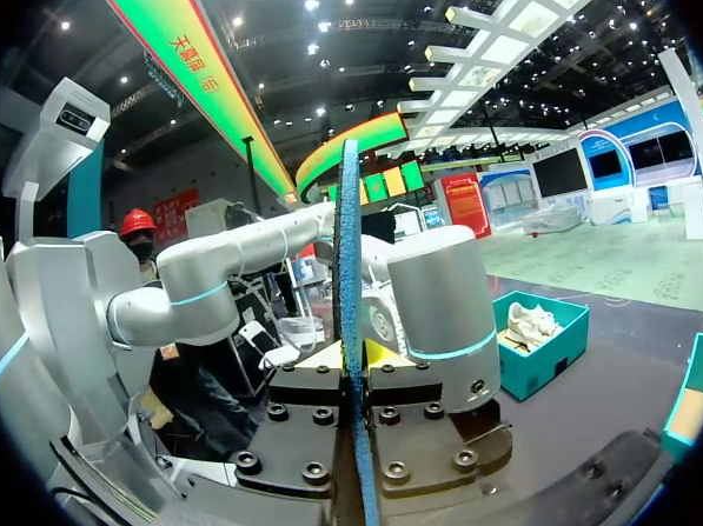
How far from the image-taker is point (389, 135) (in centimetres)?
718.2

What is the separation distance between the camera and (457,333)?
201 mm

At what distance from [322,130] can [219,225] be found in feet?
15.45

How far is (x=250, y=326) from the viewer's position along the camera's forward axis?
7.210 feet

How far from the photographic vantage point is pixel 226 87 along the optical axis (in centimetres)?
427.7

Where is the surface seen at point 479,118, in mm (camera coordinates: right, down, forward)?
(4907, -5478, 7437)

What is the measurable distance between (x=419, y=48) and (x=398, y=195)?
193.10 inches

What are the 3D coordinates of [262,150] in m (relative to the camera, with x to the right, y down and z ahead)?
(-2.793, -3.471, 6.821)

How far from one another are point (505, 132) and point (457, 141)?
2.12 m

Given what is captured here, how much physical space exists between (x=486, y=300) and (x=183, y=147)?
8801 millimetres

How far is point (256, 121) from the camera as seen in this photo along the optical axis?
578.8 cm

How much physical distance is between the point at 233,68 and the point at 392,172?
6.04 metres

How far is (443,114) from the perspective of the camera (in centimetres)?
706.0

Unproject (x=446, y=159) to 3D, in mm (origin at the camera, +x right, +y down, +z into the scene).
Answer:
(3554, -3834, 8250)

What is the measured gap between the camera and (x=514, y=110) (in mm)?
6813

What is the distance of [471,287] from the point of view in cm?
20.3

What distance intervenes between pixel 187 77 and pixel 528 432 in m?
6.80

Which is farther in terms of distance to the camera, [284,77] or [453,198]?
[453,198]

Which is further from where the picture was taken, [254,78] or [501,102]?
[501,102]

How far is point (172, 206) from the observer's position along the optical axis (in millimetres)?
6209

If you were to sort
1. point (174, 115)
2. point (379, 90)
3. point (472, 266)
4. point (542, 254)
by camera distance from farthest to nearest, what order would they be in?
point (379, 90)
point (174, 115)
point (542, 254)
point (472, 266)

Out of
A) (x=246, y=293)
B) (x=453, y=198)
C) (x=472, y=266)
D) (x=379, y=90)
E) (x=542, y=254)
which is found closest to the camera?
(x=472, y=266)

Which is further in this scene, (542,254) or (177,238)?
(177,238)
